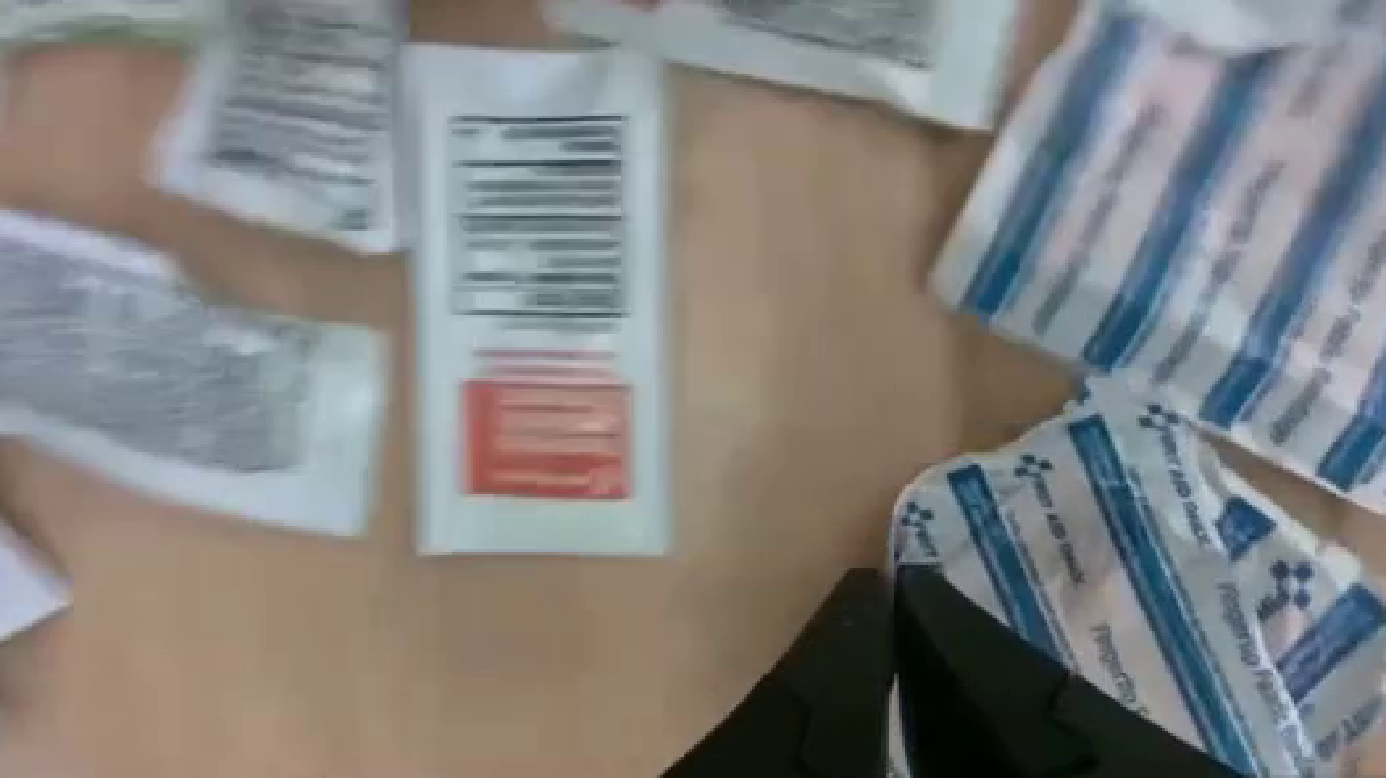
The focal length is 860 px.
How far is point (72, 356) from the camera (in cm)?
10.9
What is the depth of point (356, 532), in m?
0.114
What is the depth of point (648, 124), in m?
0.102
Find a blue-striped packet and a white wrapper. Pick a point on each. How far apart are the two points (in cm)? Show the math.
Blue-striped packet: at (1261, 227), depth ~ 9.9 cm
White wrapper: at (280, 148), depth ~ 10.4 cm
Difference across the image ~ 11.8 cm
Depth difference = 10.4 - 9.9 = 0.5 cm
Straight-line distance = sqrt(difference across the image**2 + depth difference**2) = sqrt(11.8**2 + 0.5**2) = 11.8 cm
